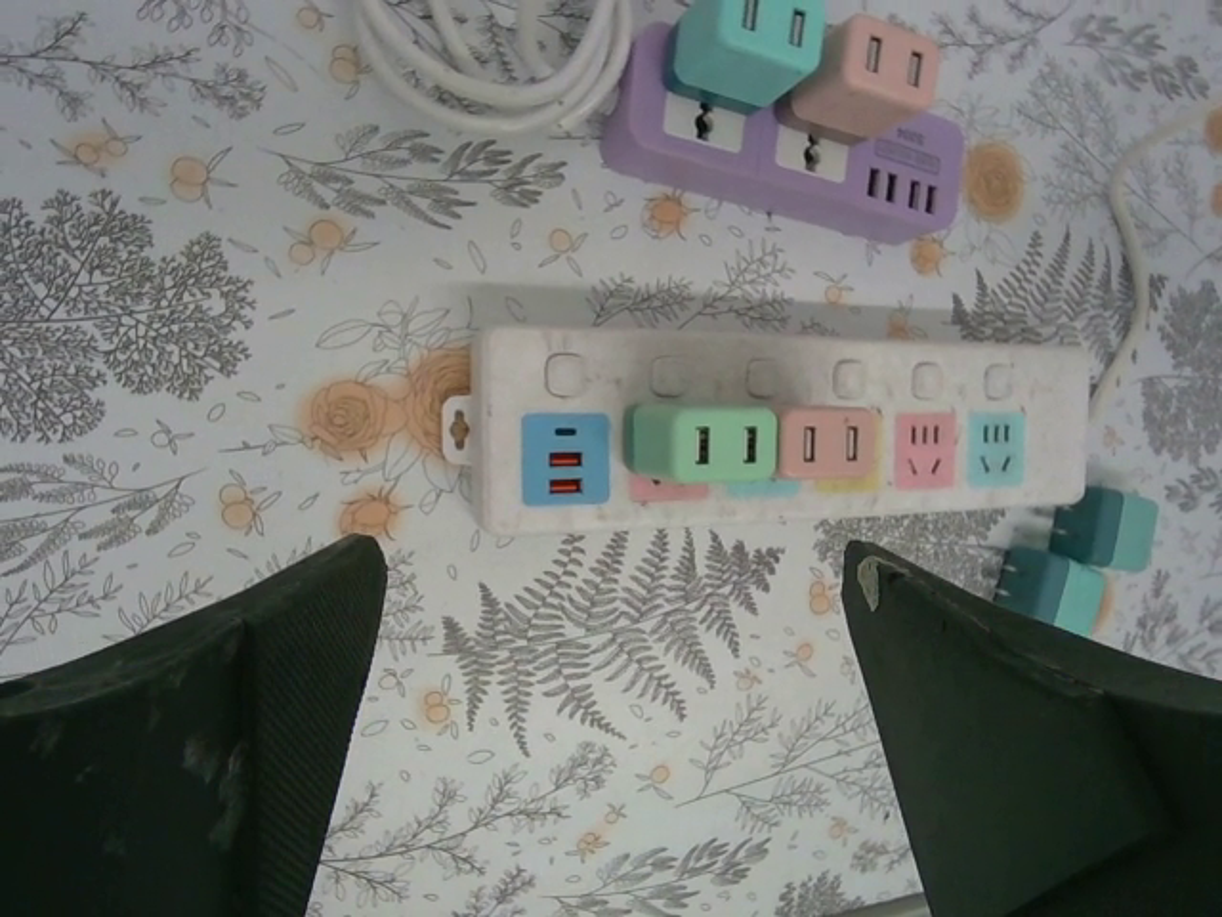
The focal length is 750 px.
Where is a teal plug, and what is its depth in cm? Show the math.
Location: (749, 42)
Edges: (669, 57), (821, 57)
Apparent size = 821 - 669 = 152 px
True size ~ 5.4 cm
Distance = focal length * true size / apparent size = 750 * 5.4 / 152 = 26.6 cm
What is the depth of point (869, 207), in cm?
31.6
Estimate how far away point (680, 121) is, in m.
0.28
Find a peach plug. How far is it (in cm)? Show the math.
Location: (865, 73)
Edges: (824, 63), (930, 103)
Apparent size = sqrt((930 - 824)**2 + (103 - 63)**2) = 113 px
True size ~ 4.2 cm
Distance = focal length * true size / apparent size = 750 * 4.2 / 113 = 27.9 cm
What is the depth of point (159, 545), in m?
0.26
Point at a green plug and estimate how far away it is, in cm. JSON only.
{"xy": [701, 444], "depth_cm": 24.9}
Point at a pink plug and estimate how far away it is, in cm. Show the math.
Location: (827, 444)
Edges: (827, 407), (827, 482)
Apparent size = 482 - 407 = 75 px
True size ~ 2.6 cm
Distance = focal length * true size / apparent size = 750 * 2.6 / 75 = 26.0 cm
